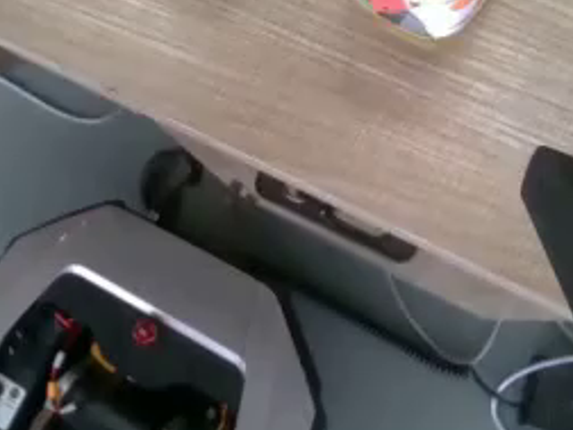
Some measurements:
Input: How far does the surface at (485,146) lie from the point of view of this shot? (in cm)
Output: 37.1
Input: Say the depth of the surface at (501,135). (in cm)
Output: 37.1
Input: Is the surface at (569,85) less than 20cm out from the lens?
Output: no
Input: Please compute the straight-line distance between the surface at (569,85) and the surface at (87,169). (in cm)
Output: 88.5
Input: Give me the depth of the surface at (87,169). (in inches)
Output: 44.8
